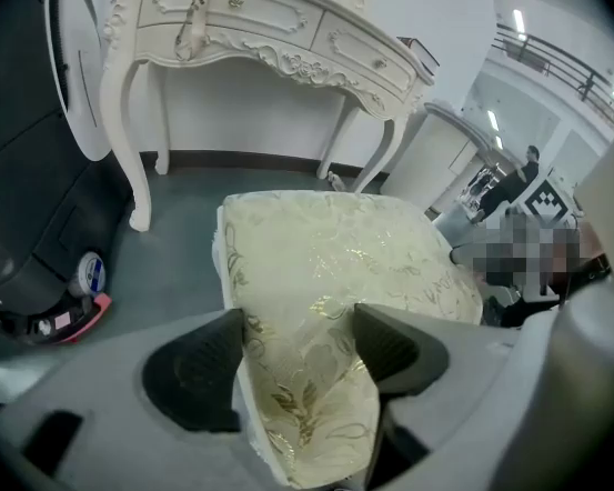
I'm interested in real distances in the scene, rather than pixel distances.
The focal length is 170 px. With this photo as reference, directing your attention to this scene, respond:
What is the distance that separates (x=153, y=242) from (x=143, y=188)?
0.192 metres

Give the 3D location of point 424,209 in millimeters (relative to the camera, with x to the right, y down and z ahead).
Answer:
(879, -249, 1095)

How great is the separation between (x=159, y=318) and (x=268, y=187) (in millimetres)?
746

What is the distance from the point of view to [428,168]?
2.911ft

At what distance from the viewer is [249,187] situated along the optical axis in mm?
790

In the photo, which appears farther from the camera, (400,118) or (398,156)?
(398,156)

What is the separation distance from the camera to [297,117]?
2.417ft

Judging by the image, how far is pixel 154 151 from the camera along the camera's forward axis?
1.816 ft

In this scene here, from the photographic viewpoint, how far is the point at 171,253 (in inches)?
18.39

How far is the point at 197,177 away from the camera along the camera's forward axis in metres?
0.702

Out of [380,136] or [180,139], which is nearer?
[180,139]

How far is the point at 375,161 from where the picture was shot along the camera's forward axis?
2.144ft

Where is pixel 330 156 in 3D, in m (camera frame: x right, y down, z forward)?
(0.149, -0.545, 0.934)

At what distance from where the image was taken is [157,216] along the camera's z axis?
1.671 feet

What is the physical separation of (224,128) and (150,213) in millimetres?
536

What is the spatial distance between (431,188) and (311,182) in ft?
2.668

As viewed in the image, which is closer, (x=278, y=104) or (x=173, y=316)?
(x=173, y=316)
